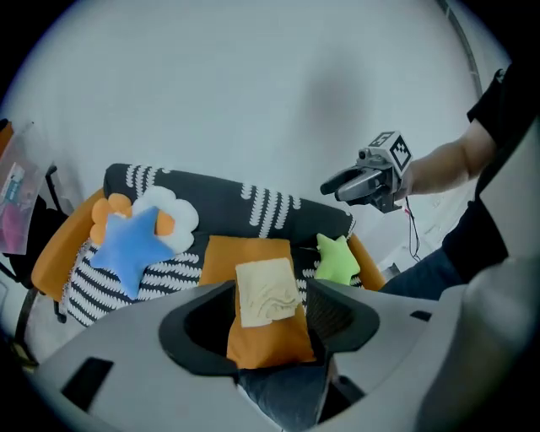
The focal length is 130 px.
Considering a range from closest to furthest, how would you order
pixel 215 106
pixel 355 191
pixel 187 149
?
pixel 355 191 → pixel 215 106 → pixel 187 149

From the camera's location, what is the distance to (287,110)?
44.0 cm

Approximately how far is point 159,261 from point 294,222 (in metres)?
0.714

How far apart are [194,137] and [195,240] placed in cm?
49.4

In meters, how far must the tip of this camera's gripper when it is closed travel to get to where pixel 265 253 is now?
0.476

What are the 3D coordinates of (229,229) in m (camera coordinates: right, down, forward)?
(-0.224, 0.060, 0.681)

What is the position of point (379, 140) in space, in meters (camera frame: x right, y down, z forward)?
(0.229, -0.163, 0.192)

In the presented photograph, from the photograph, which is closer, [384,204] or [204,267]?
[384,204]

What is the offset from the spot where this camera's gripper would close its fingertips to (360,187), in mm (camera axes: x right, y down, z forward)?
(159, -109, 92)

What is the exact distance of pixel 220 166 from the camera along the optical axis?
56.5 cm

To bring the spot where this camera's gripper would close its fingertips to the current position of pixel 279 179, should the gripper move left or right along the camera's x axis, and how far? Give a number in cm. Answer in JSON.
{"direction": "right", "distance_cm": 4.5}

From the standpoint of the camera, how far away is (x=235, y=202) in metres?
0.627

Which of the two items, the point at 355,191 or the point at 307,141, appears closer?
the point at 355,191

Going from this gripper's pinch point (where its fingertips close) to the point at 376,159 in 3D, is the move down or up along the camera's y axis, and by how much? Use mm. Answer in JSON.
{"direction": "up", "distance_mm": 170}

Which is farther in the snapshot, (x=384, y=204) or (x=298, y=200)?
(x=298, y=200)

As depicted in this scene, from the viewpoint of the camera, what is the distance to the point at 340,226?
85.2cm

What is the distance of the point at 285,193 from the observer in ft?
2.340

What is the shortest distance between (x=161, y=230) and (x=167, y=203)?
5.22 inches

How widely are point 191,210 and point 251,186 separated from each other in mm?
323

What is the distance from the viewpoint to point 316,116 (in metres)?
0.464

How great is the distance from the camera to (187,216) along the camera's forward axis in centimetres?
55.3

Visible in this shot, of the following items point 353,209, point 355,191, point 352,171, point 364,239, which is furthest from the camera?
point 364,239

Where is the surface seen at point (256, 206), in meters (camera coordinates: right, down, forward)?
(-0.070, -0.061, 0.651)

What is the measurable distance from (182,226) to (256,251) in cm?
37.7

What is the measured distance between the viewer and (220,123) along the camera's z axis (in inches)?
17.43

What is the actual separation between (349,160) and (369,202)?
517 millimetres

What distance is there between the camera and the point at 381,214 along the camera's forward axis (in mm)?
852
